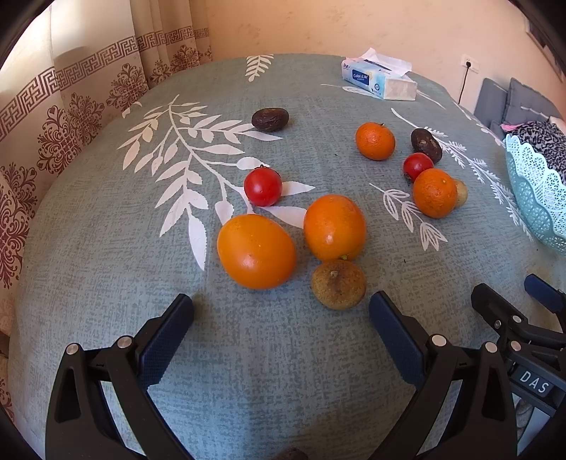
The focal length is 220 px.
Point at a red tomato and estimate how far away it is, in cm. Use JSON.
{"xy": [263, 186], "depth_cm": 14.1}
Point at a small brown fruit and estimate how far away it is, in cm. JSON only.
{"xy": [338, 284], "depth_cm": 9.8}
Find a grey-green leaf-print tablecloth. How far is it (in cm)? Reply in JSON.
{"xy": [106, 248], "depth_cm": 13.2}
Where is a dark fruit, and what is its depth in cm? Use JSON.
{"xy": [425, 144], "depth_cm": 17.1}
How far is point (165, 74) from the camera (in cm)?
43.6
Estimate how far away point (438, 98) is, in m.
0.333
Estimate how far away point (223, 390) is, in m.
0.083
